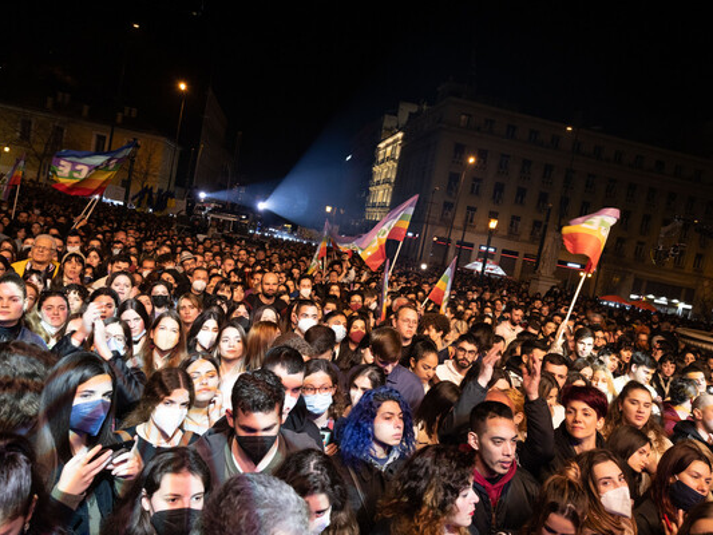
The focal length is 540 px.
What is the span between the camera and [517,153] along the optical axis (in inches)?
2103

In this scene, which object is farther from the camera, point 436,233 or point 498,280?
point 436,233

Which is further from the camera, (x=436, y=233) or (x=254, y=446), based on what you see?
(x=436, y=233)

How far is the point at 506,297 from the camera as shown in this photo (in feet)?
66.0

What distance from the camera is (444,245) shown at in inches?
2126

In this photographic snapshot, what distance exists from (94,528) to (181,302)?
4300 mm

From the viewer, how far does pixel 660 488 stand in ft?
12.2

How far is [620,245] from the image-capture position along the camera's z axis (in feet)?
187

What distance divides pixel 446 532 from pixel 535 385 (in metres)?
1.85

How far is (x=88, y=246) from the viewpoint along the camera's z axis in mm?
11034

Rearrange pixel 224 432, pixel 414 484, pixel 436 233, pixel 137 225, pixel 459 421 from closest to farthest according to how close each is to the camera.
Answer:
pixel 414 484, pixel 224 432, pixel 459 421, pixel 137 225, pixel 436 233

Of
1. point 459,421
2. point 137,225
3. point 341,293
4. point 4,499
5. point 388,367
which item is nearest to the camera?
point 4,499

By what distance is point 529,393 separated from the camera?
170 inches

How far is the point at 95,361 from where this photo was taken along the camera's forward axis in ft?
10.5

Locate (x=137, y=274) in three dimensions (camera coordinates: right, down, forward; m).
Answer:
(-3.58, 0.12, 8.95)

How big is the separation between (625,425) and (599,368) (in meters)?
3.13

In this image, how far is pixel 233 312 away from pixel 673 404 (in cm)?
559

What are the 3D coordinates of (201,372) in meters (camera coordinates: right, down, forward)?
(-1.22, 0.83, 4.31)

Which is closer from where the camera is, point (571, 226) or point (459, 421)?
point (459, 421)

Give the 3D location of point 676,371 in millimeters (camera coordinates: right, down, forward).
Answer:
(5576, 1807, 9395)

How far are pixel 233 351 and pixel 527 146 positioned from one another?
52818 millimetres

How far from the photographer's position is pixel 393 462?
3565mm

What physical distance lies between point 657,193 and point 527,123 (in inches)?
646
